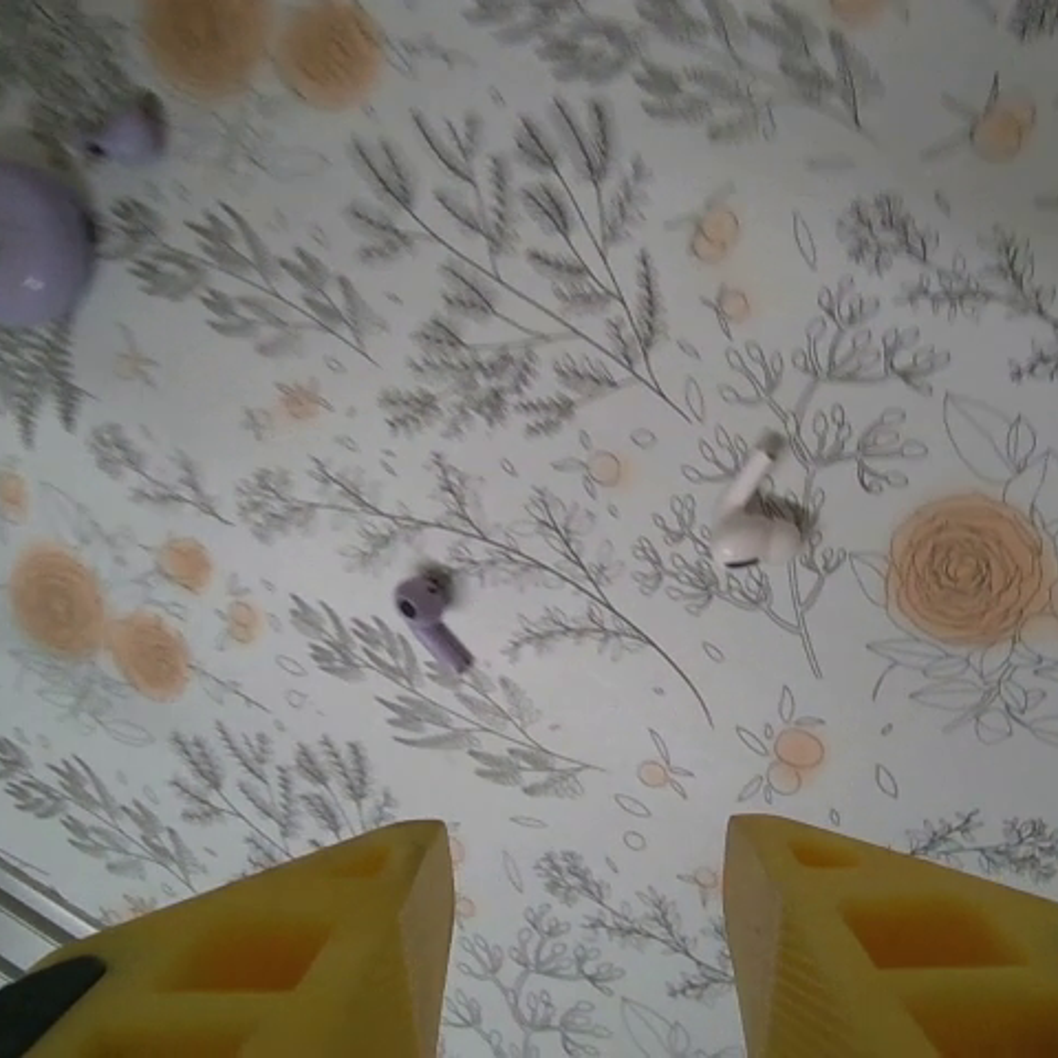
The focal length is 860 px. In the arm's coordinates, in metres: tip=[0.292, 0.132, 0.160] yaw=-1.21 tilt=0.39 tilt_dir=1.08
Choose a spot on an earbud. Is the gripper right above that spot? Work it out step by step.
Earbud: pixel (750, 538)
Spot straight below the gripper: (722, 581)
Offset right in the image ≈ 0.008 m
Offset up in the image ≈ 0.014 m
Image right, in the arm's axes = (cos(yaw), sin(yaw)) = (cos(-1.21), sin(-1.21)) = (0.353, -0.936)
Image up, in the arm's axes = (-sin(yaw), cos(yaw)) = (0.936, 0.353)
Move = offset right · image right + offset up · image up = 0.008 · (0.353, -0.936) + 0.014 · (0.936, 0.353) = (0.016, -0.003) m
Target = tip + move = (0.292, 0.132) + (0.016, -0.003) = (0.308, 0.129) m
Length of the move = √(0.016² + (-0.003)²) = 0.016 m
Lined up (within 0.02 m)? 0.016 < 0.02, so yes
